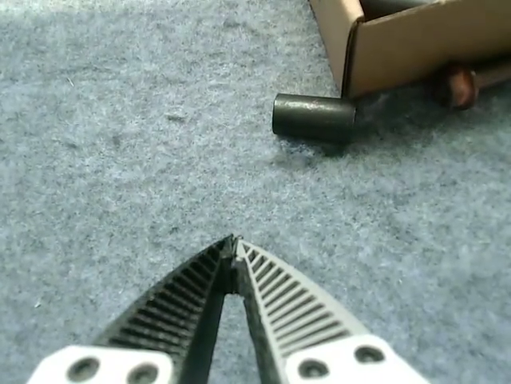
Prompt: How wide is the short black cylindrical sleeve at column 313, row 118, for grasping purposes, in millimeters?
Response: The short black cylindrical sleeve at column 313, row 118: about 17 mm.

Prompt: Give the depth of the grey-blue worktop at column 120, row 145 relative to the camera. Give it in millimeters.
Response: It's about 180 mm away.

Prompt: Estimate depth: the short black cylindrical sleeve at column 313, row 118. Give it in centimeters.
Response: Maybe 14.9 cm.

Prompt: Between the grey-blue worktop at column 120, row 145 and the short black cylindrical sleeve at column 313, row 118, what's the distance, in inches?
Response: Straight line: 3.8 in.

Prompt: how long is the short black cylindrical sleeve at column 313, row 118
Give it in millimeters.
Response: I make the short black cylindrical sleeve at column 313, row 118 about 34 mm.

